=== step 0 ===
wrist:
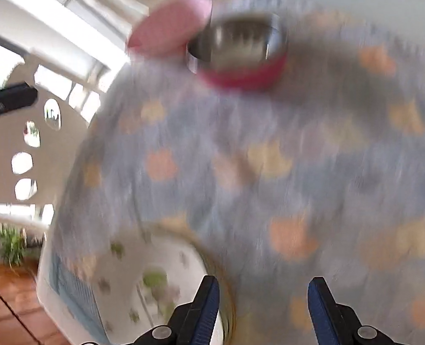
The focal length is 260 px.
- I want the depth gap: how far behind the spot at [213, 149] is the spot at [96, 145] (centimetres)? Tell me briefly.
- Estimated 8.8 cm.
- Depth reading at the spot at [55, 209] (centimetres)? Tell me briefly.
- Somewhere near 42.0 cm.
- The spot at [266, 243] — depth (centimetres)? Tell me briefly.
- Somewhere near 26.1 cm.
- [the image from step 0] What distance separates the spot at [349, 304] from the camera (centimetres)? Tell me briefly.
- Roughly 21.4 cm.
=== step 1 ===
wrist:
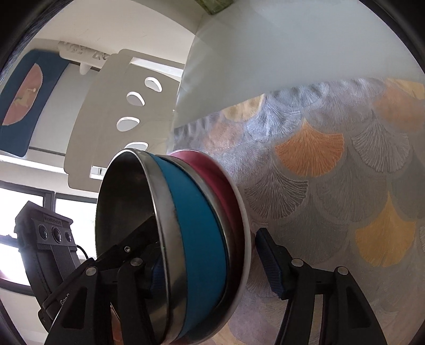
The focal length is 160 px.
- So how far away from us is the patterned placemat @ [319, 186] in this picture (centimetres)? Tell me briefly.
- 9.4 cm.
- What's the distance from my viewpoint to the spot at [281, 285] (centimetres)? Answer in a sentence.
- The depth is 6.4 cm.
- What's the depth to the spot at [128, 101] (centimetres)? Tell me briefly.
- 27.0 cm.
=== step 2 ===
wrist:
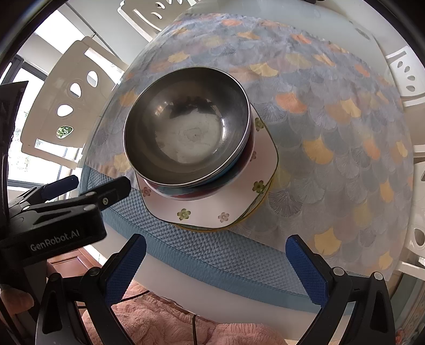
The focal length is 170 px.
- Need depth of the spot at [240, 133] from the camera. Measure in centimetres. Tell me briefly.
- Somewhere near 12.8 cm.
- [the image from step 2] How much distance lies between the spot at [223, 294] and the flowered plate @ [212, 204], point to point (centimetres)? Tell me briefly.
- Around 13.5 cm, point to point.
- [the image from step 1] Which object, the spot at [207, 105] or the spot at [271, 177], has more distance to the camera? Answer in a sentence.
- The spot at [207, 105] is more distant.
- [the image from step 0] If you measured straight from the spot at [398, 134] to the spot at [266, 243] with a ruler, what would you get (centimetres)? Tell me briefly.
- Roughly 19.6 cm in a straight line.
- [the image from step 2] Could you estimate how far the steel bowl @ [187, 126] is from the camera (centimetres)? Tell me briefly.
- Somewhere near 15.9 cm.
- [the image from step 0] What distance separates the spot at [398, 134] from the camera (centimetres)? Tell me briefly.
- Estimated at 23.3 cm.
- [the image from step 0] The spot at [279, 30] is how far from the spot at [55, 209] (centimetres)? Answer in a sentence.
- It's about 45.8 cm.
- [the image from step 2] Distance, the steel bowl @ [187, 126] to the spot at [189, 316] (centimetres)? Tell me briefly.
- 27.4 cm or so.
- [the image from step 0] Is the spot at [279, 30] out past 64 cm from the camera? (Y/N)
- N.
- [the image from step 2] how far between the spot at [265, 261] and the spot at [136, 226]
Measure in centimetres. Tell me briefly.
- approx 19.7 cm
